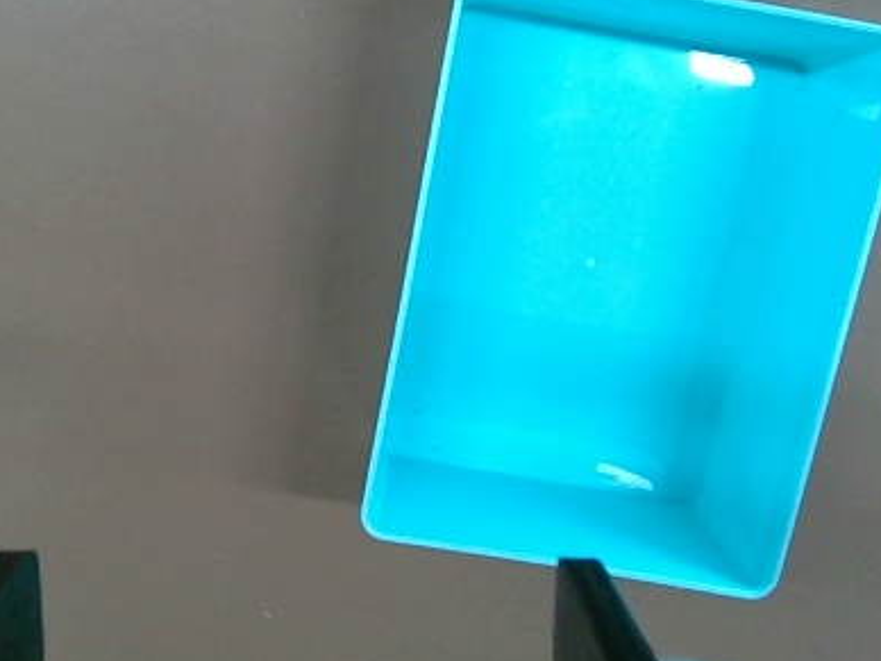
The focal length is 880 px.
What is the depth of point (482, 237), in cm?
56.7
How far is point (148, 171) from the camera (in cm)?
56.2
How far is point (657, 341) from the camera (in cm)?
57.6
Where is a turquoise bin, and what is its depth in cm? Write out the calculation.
Position in the image: (659, 164)
Endpoints: (413, 242), (848, 321)
Size in pixels = sqrt((848 - 413)**2 + (321 - 242)**2) = 442 px
Actual size ~ 25.3 cm
Depth = focal length * actual size / size in pixels = 880 * 25.3 / 442 = 50.4 cm
